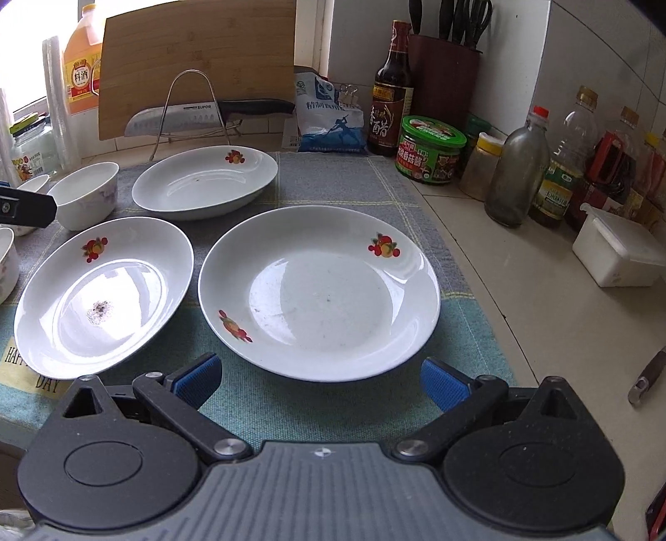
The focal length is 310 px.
### For this image, determine the depth of the point at column 538, row 402. [centimeters] Round it.
The depth is 7 cm.

### At what distance from the camera does the point at column 331, row 163 appear (centimeters)? Round it.
Maybe 45 cm.

### Does the camera see the point at column 111, row 342 from a shorter distance than the point at column 332, row 256?
yes

